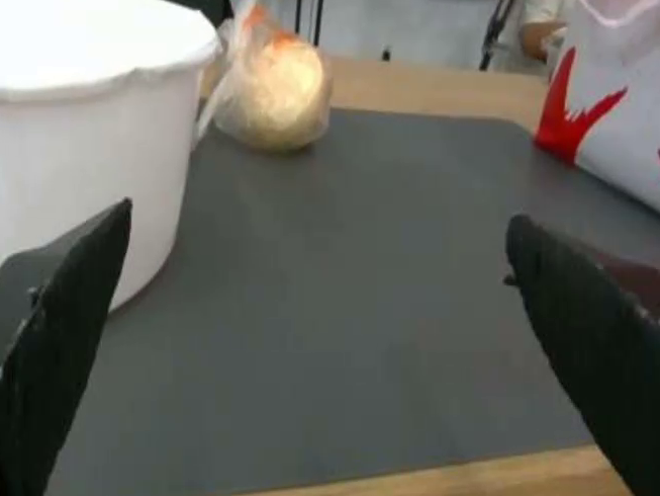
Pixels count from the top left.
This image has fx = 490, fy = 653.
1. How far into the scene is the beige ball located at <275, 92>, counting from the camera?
39.5 cm
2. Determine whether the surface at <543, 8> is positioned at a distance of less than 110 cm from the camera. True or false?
false
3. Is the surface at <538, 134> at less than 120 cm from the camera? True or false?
true
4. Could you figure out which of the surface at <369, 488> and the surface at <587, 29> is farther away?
the surface at <587, 29>
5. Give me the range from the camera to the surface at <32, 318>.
7.9 cm
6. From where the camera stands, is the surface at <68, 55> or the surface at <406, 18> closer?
the surface at <68, 55>
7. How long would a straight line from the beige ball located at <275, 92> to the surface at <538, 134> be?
32.1 cm
